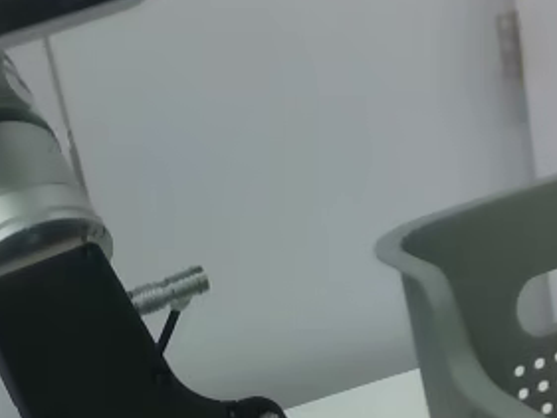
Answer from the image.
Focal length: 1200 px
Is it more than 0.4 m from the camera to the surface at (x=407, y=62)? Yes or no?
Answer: yes
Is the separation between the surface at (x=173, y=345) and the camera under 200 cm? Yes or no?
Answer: yes
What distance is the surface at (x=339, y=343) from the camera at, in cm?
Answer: ~87.6 cm
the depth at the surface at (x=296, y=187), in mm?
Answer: ~845 mm
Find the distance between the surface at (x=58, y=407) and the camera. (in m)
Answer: ~0.360 m
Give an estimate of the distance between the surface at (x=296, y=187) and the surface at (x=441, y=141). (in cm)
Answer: ~10.7 cm
